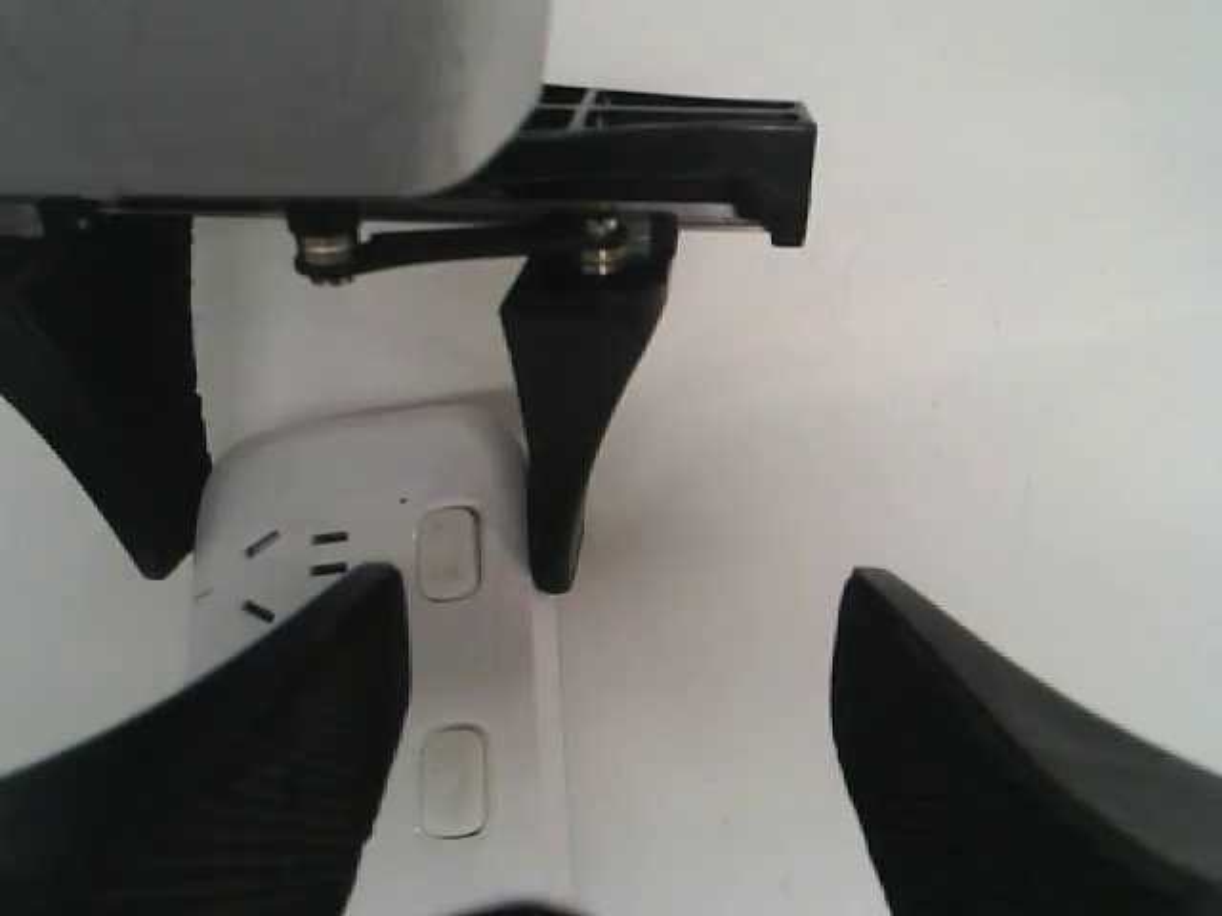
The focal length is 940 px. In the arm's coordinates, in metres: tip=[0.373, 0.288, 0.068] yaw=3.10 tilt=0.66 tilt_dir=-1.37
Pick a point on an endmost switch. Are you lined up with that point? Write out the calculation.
Endmost switch: pixel (455, 752)
Where the gripper would land if lowered vertically: (677, 691)
Error right in the picture ~ -0.040 m
Error up in the picture ~ -0.012 m
Picture right, in the arm's axes = (cos(yaw), sin(yaw)) = (cos(3.10), sin(3.10)) = (-0.999, 0.042)
Picture up, in the arm's axes = (-sin(yaw), cos(yaw)) = (-0.042, -0.999)
Move = error right * picture right + error up * picture up = -0.040 * (-0.999, 0.042) + (-0.012) * (-0.042, -0.999) = (0.040, 0.010) m
New position = tip + move = (0.373, 0.288) + (0.040, 0.010) = (0.413, 0.298) m
Length of the move = sqrt(0.040**2 + 0.010**2) = 0.041 m
Lined up (within 0.02 m)? 0.041 >= 0.02, so no
